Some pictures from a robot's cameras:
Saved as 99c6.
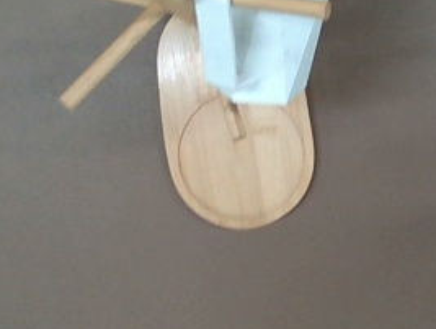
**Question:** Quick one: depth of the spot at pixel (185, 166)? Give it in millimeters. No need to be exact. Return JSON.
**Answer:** {"estimate_mm": 603}

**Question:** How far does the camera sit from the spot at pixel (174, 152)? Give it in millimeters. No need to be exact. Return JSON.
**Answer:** {"estimate_mm": 602}

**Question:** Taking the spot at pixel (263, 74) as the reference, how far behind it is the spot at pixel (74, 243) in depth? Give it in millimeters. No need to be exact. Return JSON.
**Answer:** {"estimate_mm": 255}

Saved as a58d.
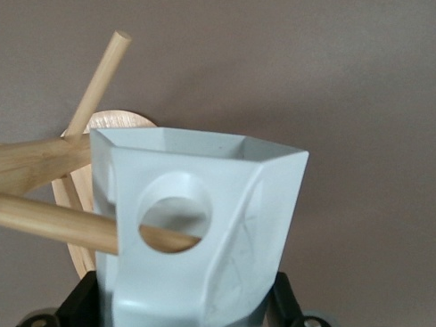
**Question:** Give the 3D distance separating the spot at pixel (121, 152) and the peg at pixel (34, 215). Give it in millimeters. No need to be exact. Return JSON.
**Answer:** {"estimate_mm": 33}

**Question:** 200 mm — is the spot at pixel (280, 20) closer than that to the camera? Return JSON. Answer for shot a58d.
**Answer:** {"estimate": false}

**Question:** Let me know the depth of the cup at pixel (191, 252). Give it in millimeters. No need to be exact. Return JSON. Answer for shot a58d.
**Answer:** {"estimate_mm": 121}

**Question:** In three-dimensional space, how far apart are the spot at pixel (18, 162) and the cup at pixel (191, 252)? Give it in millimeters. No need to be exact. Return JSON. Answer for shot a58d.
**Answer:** {"estimate_mm": 89}

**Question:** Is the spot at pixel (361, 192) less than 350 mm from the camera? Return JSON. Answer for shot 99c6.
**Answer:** {"estimate": false}

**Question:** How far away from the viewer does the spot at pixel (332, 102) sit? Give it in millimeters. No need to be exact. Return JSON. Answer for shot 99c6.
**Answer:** {"estimate_mm": 589}

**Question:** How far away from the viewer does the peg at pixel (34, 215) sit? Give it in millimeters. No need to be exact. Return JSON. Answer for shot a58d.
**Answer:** {"estimate_mm": 104}

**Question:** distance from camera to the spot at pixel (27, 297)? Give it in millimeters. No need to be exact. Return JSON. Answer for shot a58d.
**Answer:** {"estimate_mm": 363}

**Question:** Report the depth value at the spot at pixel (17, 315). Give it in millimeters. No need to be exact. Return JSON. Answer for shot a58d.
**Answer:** {"estimate_mm": 364}

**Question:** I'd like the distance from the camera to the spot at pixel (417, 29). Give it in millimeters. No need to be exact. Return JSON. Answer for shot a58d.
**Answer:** {"estimate_mm": 384}

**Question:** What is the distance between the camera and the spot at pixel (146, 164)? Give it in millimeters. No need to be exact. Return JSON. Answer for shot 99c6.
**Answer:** {"estimate_mm": 618}

